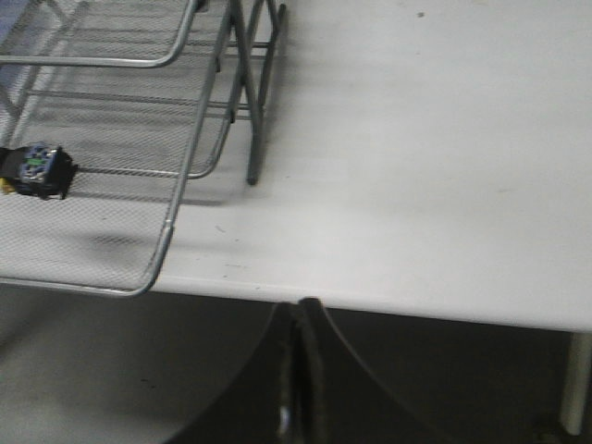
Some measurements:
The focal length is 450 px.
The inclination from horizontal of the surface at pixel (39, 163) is 8°.
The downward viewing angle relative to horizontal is 60°.
